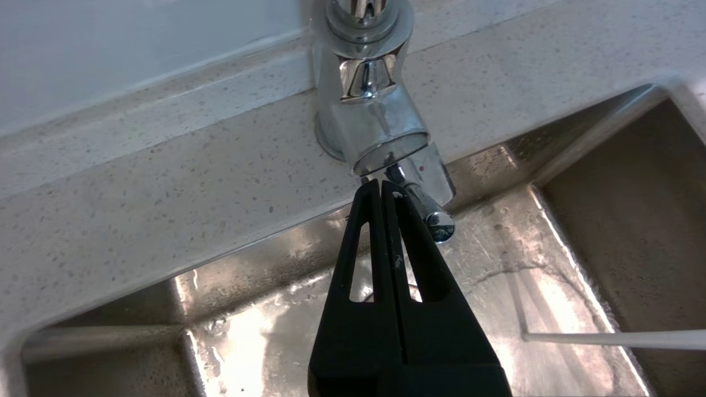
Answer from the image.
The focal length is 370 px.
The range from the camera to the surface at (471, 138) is 25 cm.
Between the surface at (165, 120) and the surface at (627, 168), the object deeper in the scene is the surface at (627, 168).
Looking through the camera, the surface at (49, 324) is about 21 cm away.
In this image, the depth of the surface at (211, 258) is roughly 23 cm.
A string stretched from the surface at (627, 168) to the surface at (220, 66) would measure 32 cm.
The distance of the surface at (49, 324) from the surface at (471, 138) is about 29 cm.
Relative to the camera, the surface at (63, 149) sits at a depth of 22 cm.
